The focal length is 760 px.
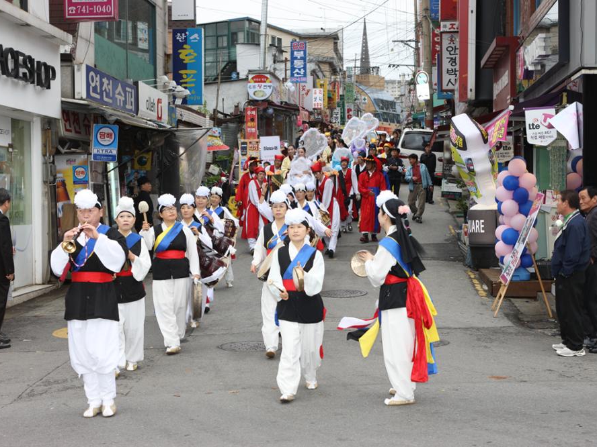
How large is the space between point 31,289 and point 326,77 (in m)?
63.7

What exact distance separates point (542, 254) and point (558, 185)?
1188 millimetres

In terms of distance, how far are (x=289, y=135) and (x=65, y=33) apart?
3047 centimetres

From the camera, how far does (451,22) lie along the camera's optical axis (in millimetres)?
23525

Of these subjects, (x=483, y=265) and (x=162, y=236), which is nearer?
(x=162, y=236)

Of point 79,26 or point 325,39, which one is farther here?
point 325,39

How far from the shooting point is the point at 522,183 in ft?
37.8

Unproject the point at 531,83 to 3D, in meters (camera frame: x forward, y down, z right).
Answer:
(13.38, -2.45, 4.07)

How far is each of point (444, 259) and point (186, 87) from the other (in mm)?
9882

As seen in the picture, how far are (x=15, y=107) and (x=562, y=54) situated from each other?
28.1ft

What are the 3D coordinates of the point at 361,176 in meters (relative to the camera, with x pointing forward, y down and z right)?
(18.23, -1.12, 1.50)

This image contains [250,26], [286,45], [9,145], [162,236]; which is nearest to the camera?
[162,236]

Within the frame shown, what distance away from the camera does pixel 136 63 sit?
63.1 feet

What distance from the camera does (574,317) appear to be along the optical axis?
339 inches

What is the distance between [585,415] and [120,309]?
15.4ft

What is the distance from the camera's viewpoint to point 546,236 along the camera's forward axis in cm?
1285

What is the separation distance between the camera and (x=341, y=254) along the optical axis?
17129mm

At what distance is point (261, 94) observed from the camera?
36693 millimetres

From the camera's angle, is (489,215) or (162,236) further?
(489,215)

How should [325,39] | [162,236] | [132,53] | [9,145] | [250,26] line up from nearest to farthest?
[162,236] < [9,145] < [132,53] < [250,26] < [325,39]

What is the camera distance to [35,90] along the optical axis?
13218 millimetres

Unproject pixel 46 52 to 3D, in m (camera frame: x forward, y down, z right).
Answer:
(13.71, -3.10, -4.56)

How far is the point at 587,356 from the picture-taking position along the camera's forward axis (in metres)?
8.53
